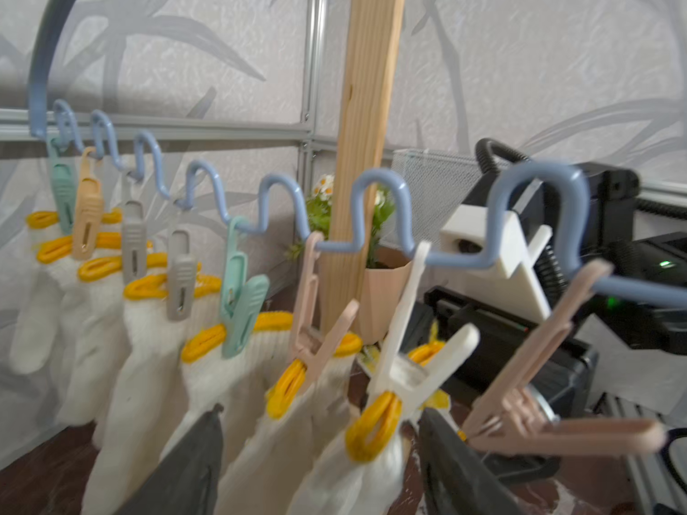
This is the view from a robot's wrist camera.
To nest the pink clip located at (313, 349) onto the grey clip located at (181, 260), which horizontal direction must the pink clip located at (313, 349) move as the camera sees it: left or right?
left
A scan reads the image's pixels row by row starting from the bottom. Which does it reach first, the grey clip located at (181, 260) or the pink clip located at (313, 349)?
the pink clip
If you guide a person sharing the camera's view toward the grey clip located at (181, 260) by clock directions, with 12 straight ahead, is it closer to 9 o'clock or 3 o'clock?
9 o'clock
